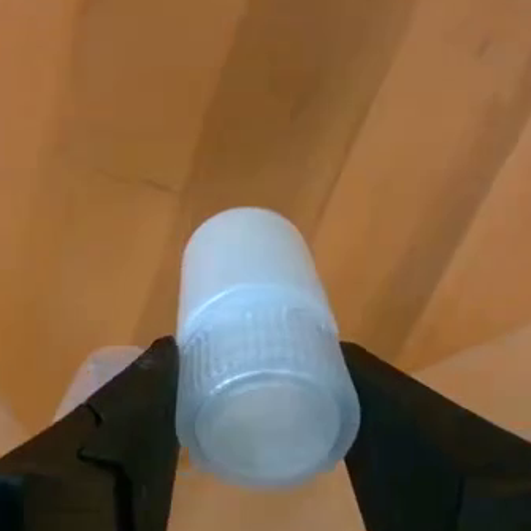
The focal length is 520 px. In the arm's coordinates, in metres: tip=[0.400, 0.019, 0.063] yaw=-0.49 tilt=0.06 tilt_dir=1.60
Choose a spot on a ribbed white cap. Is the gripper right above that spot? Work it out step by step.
Ribbed white cap: pixel (259, 371)
Spot straight below the gripper: (265, 369)
Offset right in the picture ≈ -0.003 m
Offset up in the picture ≈ 0.010 m
Picture right, in the arm's axes = (cos(yaw), sin(yaw)) = (cos(-0.49), sin(-0.49)) = (0.882, -0.471)
Picture up, in the arm's axes = (-sin(yaw), cos(yaw)) = (0.471, 0.882)
Move = offset right · picture right + offset up · picture up = -0.003 · (0.882, -0.471) + 0.010 · (0.471, 0.882) = (0.002, 0.010) m
New position = tip + move = (0.400, 0.019) + (0.002, 0.010) = (0.402, 0.029) m
Length of the move = √(0.002² + 0.010²) = 0.010 m
Lined up (within 0.02 m)? 0.010 < 0.02, so yes
